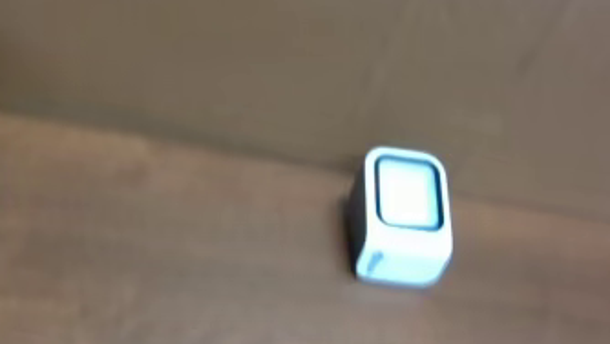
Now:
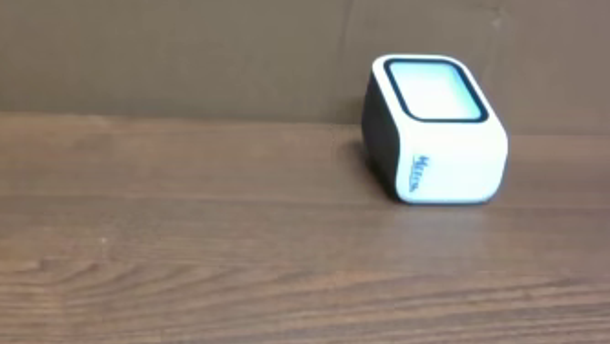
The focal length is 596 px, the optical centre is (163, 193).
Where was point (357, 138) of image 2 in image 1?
[347, 192]
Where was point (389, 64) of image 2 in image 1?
[379, 161]
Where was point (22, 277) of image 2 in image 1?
[68, 320]
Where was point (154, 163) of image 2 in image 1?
[176, 206]
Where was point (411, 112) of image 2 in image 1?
[381, 214]
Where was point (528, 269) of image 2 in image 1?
out of view
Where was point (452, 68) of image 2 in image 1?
[431, 171]
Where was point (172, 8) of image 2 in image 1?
[211, 68]
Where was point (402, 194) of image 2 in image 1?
[360, 273]
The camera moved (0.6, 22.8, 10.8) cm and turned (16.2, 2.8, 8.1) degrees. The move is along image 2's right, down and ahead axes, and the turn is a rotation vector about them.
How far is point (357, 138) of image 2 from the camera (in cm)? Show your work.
Same point in image 1: (347, 192)
Lens distortion: small
Without the rotation = (347, 192) rotated by (-16.2, -2.8, -8.1) degrees = (331, 338)
Shift in y = 338 - 138 = 200 px
Pixels from centre = 338 - 193 = 145 px
Depth = (focal length * move down - pixels from centre * move ahead) / shift = (596 * 22.8 - 145 * 10.8) / 200 = (13588.8 - 1566) / 200 = 12022.8 / 200 = 60.1 cm
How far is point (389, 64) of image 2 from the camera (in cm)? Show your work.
Same point in image 1: (379, 161)
Lens distortion: small
Without the rotation = (379, 161) rotated by (-16.2, -2.8, -8.1) degrees = (355, 302)
Shift in y = 302 - 64 = 238 px
Pixels from centre = 302 - 193 = 109 px
Depth = (focal length * move down - pixels from centre * move ahead) / shift = (596 * 22.8 - 109 * 10.8) / 238 = (13588.8 - 1177.2) / 238 = 12411.6 / 238 = 52.1 cm
